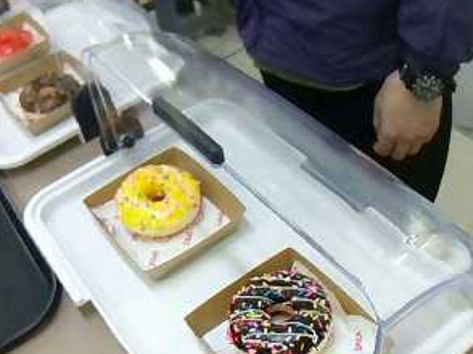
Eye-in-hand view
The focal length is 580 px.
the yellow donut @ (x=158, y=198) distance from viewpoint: 0.642 meters.
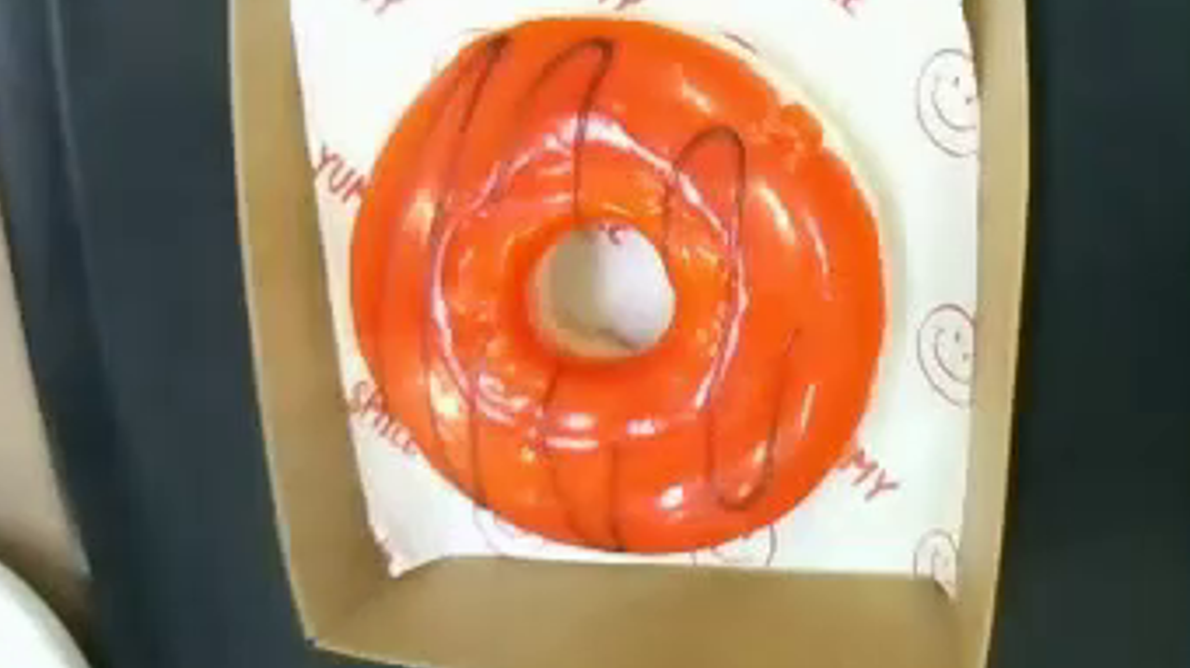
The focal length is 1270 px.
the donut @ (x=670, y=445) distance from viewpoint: 0.213 meters.
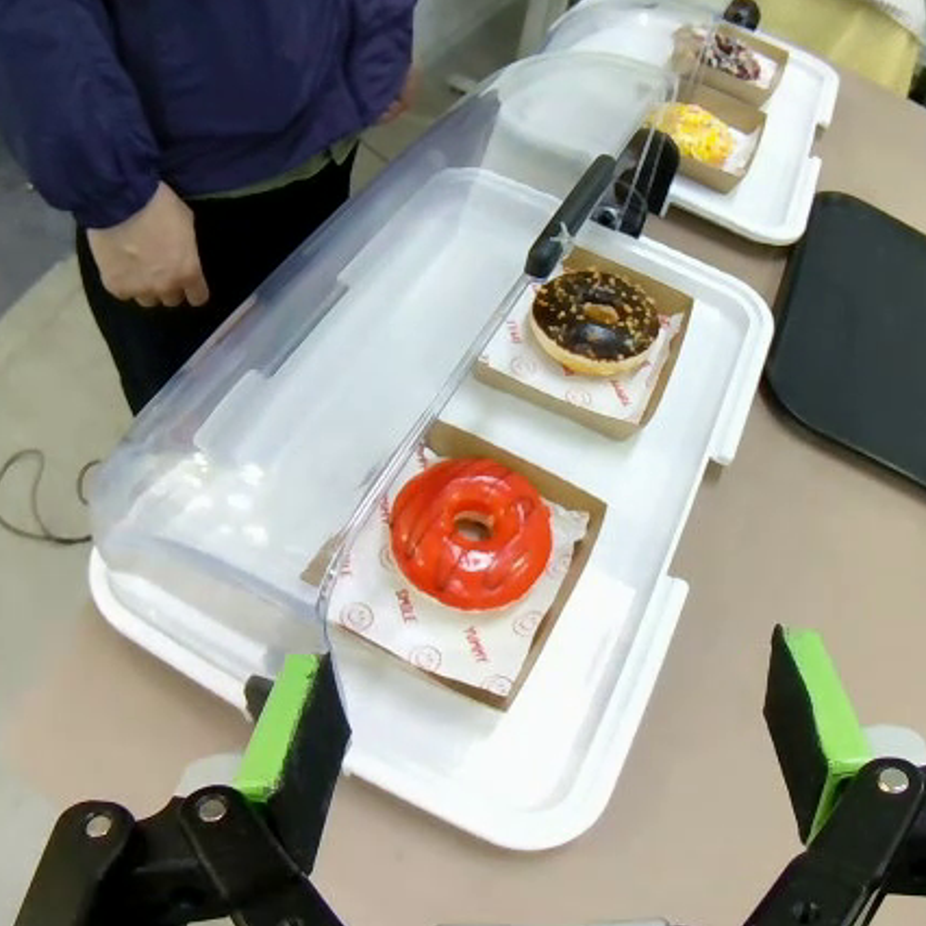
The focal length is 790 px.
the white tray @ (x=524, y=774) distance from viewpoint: 0.386 meters.
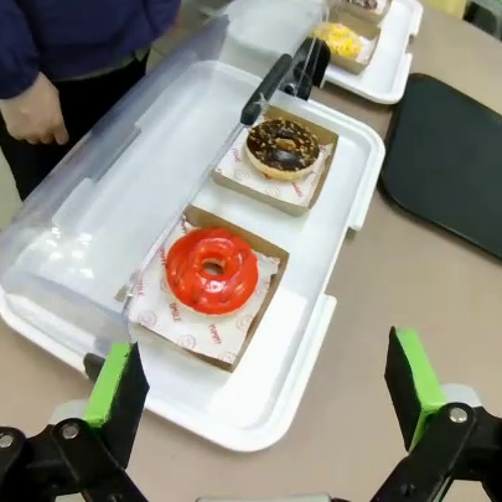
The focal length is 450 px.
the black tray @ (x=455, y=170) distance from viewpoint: 0.630 meters.
